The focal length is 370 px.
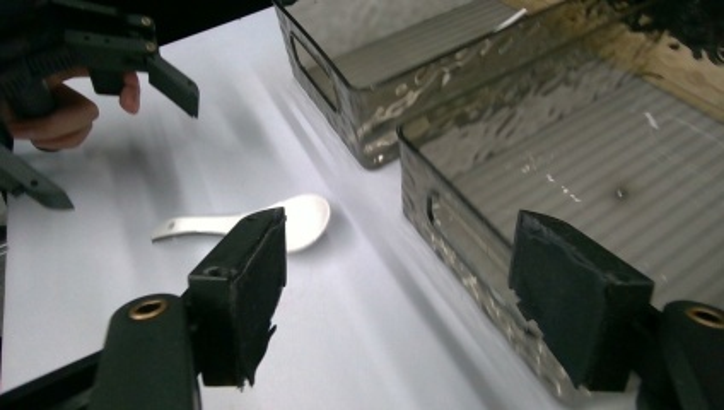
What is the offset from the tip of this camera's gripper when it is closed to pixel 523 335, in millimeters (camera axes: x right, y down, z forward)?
(69, 56, 66)

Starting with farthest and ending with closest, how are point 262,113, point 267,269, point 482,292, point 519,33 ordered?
point 262,113 > point 519,33 > point 482,292 > point 267,269

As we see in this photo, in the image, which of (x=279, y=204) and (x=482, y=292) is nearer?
(x=482, y=292)

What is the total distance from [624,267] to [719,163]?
273mm

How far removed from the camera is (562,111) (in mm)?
290

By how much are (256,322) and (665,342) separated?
71 mm

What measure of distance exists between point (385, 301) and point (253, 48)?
1.037 ft

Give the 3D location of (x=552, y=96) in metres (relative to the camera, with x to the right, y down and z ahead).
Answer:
(0.139, -0.079, 0.269)

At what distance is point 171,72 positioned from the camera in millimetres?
240

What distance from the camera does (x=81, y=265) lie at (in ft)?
0.856

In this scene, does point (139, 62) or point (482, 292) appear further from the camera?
point (139, 62)

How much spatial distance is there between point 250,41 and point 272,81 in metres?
0.083

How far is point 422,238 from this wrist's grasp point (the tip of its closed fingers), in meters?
0.136

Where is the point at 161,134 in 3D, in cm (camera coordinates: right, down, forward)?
(-18.1, -6.4, 33.4)

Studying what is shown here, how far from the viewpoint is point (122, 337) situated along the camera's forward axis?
5.6cm

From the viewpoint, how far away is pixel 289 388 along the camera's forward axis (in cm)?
20.0

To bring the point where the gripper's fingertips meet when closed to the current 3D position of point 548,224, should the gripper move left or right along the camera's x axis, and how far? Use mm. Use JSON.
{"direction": "right", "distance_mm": 35}

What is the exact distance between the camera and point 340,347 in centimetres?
20.9

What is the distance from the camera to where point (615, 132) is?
0.915ft

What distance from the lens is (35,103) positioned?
0.237 m

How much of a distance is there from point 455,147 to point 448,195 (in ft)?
0.253

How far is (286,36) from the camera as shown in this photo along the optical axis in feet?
1.013

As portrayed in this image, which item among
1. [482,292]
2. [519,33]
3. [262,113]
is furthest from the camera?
[262,113]

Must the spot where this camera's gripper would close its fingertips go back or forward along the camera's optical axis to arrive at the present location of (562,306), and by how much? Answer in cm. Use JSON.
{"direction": "back", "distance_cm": 3.3}

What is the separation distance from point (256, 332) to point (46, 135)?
0.894 ft

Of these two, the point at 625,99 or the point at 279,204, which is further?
the point at 625,99

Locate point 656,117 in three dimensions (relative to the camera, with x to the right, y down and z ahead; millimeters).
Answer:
(228, -68, 284)
